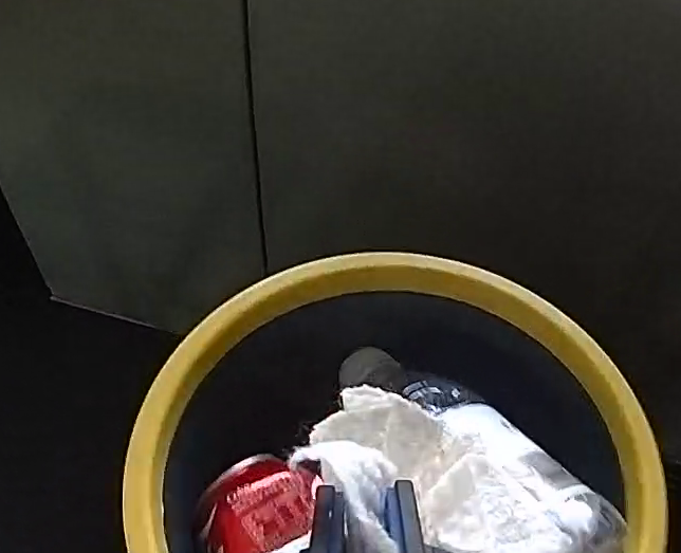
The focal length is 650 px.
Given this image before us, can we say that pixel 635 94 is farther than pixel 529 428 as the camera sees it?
Yes

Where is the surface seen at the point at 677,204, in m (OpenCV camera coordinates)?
(0.301, -0.071, 0.528)

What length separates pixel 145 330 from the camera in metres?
1.040

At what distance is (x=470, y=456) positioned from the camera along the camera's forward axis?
252mm

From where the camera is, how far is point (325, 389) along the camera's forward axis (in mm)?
351

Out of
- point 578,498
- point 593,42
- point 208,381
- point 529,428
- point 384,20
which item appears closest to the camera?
point 578,498

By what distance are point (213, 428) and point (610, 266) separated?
46.3 centimetres

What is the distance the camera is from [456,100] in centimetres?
52.9

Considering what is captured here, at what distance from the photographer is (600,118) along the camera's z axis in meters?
0.495

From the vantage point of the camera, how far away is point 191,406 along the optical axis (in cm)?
28.5

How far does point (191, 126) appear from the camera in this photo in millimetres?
640

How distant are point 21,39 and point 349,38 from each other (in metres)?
0.358

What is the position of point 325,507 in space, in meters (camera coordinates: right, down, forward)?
(-0.003, 0.039, 0.107)

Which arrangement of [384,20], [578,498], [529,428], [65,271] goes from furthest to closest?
[65,271] → [384,20] → [529,428] → [578,498]

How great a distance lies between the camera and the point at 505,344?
0.322 metres

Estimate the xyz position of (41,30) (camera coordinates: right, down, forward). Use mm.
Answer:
(-304, -260, 586)

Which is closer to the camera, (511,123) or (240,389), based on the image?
(240,389)

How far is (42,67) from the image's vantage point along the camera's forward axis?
2.052 ft

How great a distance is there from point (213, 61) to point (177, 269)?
352mm

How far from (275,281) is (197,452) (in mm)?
89

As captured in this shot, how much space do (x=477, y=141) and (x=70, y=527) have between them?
2.492ft

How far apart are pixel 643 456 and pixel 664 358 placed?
0.497 metres
